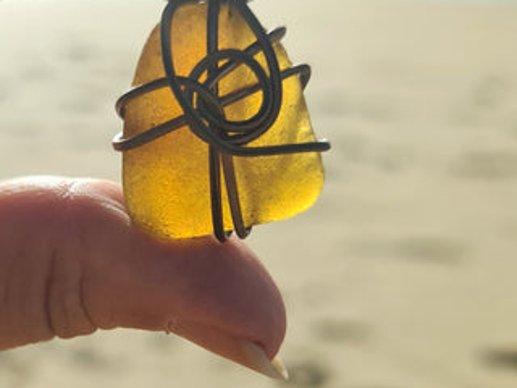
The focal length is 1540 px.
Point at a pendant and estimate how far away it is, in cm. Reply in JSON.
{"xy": [217, 113], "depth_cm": 20.8}
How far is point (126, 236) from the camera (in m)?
0.230
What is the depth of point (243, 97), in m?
0.212
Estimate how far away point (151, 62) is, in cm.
21.6
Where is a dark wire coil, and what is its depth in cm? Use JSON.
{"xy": [214, 70], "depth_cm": 20.9}
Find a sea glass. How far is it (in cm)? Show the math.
Position in the image: (186, 154)
Endpoints: (189, 4), (228, 230)
Size in the image = √((228 − 189)² + (230 − 4)²) = 229 px
Physical size ≈ 3.2 cm
Depth = focal length × physical size ÷ size in the image = 1540 × 3.2 ÷ 229 = 21.5 cm
